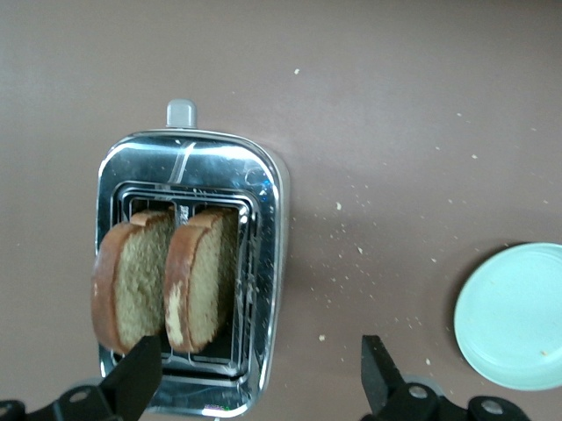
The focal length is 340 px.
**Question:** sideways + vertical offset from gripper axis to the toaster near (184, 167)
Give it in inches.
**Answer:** In the end effector's frame, pointing the fingers straight at the toaster near (184, 167) calls for a shift of 2.6 inches to the left and 3.5 inches up.

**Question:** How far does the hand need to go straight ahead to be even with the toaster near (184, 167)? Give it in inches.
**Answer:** Moving straight along its axis, the tool tip reaches the level of the toaster near (184, 167) after 4.2 inches.

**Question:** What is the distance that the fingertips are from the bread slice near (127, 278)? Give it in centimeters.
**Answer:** The straight-line distance between the gripper tips and the bread slice near (127, 278) is 13.2 centimeters.

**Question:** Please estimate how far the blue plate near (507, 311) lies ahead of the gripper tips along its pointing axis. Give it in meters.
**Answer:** The approach-axis offset between the TCP and the blue plate near (507, 311) is 0.278 meters.

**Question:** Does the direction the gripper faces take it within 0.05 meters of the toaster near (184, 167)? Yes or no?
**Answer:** No

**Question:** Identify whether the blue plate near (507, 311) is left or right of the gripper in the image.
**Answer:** Horizontally, the blue plate near (507, 311) is offset from the gripper to the right.

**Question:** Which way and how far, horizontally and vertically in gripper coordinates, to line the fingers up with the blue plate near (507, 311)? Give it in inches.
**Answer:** The sideways and vertical offset from the gripper's axis to the blue plate near (507, 311) is 12.1 inches to the right and 3.6 inches down.

